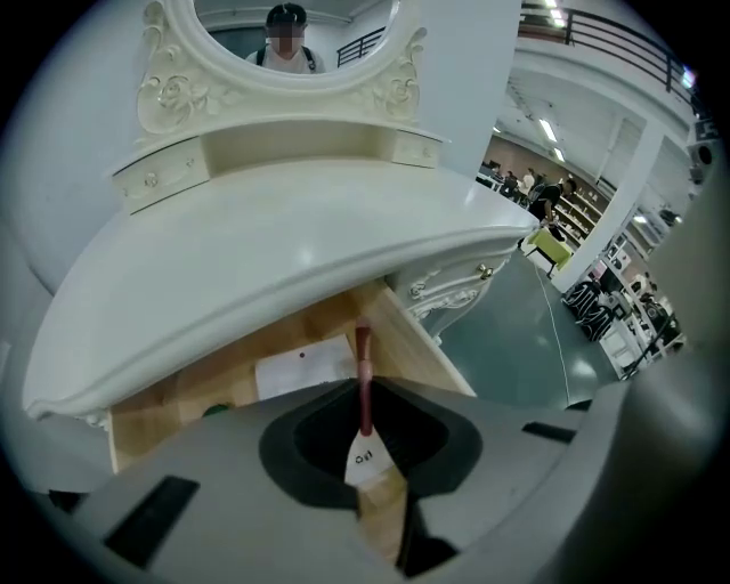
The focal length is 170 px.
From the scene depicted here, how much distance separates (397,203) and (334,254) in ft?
0.36

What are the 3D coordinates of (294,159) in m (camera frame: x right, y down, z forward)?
(-0.147, -0.290, 0.301)

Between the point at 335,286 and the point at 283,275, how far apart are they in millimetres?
30

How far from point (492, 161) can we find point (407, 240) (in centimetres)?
681.7

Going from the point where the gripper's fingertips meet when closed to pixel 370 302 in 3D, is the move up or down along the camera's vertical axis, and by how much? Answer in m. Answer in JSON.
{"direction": "up", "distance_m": 0.043}

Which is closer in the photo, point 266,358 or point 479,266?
point 266,358

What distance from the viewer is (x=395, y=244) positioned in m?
0.12

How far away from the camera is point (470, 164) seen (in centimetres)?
63.9

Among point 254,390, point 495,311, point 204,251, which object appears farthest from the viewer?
point 495,311

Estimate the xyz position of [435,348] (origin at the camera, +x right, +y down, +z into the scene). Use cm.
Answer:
(6.0, 4.6, 13.3)

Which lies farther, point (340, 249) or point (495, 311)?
point (495, 311)

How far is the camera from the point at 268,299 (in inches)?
3.17

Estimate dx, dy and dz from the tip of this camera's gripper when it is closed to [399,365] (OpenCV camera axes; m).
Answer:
(0.030, 0.023, 0.061)

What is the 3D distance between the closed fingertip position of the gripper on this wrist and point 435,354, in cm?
5.5

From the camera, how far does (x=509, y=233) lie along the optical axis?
0.20 metres

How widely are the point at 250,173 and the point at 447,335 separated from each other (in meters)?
1.13

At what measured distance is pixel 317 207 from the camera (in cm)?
14.0

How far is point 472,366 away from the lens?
2.832 feet

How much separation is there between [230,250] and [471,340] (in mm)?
1213

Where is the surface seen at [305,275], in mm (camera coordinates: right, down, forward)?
(-31, -10, 89)

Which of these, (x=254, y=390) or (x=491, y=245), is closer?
(x=254, y=390)

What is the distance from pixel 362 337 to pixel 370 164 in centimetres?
34.8

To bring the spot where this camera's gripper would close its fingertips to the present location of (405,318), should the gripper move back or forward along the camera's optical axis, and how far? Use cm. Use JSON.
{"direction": "forward", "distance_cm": 4.1}

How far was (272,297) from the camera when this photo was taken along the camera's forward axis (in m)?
0.08

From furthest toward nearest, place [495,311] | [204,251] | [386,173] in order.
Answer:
[495,311], [386,173], [204,251]

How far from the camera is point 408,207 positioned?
0.16 metres

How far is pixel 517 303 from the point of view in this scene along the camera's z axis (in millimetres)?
1241
